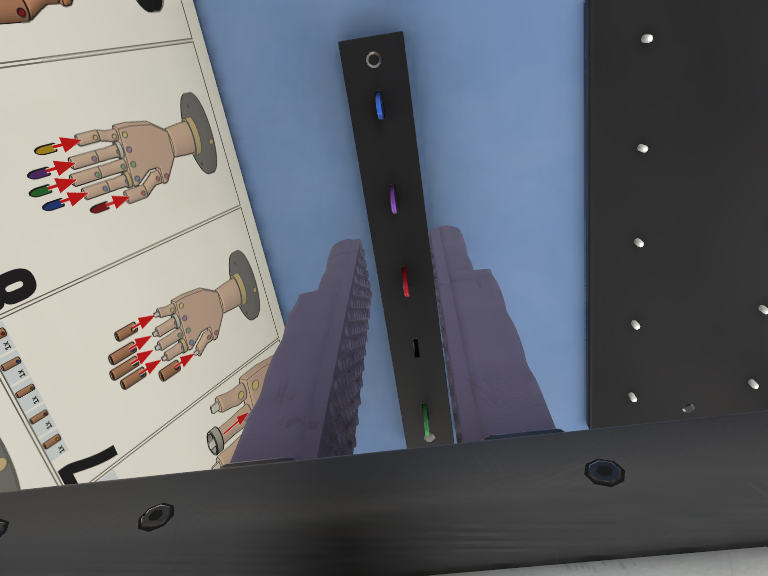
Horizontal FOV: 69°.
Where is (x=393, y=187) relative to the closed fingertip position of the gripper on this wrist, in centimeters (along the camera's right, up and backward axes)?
(-0.1, 4.1, -6.9)

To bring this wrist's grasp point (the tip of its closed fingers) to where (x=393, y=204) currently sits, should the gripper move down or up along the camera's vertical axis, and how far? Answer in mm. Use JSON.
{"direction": "up", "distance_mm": 30}

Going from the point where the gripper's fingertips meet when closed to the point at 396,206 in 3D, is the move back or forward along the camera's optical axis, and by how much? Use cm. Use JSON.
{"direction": "forward", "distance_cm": 6.2}

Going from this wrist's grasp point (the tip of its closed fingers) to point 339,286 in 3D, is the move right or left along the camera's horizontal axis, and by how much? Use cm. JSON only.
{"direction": "left", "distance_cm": 1.9}

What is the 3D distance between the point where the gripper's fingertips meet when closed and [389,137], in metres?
0.089

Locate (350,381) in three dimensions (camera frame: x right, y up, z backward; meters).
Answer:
(-0.008, -0.024, -0.140)

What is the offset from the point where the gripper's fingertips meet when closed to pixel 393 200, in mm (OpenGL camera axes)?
(-1, 32, -56)

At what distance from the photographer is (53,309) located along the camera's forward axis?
215mm

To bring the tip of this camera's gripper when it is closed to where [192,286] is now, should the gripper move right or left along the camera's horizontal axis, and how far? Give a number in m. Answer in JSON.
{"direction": "left", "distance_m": 0.099}

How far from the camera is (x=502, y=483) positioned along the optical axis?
7.0 centimetres

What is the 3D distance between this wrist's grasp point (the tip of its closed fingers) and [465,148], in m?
0.107

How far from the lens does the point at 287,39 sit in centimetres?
26.7

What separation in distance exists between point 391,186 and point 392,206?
0.020 m

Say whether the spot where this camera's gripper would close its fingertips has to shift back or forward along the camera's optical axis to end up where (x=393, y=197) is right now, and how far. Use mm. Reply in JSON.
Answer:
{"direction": "forward", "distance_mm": 57}

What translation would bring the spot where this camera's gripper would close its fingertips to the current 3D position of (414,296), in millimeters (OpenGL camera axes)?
(11, -14, -97)

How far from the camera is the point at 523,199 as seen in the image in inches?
11.70

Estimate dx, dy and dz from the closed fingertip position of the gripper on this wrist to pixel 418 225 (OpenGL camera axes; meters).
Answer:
(0.012, 0.023, -0.080)

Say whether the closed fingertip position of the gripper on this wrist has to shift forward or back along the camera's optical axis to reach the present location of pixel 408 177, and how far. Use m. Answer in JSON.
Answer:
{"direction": "forward", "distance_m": 0.069}
